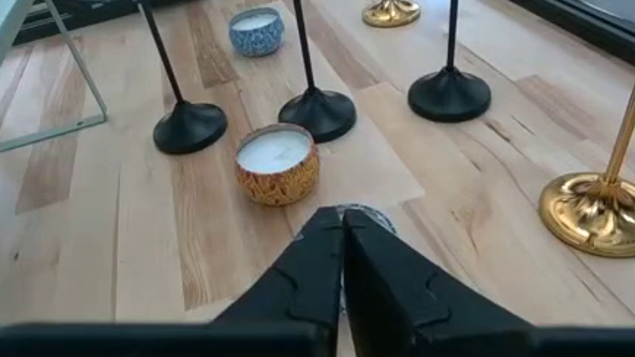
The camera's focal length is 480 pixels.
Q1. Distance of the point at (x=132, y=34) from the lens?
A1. Its depth is about 623 mm.

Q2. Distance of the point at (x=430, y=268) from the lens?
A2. Its depth is about 76 mm.

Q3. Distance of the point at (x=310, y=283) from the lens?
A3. Its depth is about 70 mm.

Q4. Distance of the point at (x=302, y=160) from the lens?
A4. Its depth is about 321 mm.

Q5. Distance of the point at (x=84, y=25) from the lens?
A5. Its depth is about 673 mm.

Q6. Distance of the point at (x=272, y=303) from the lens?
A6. Its depth is about 63 mm.

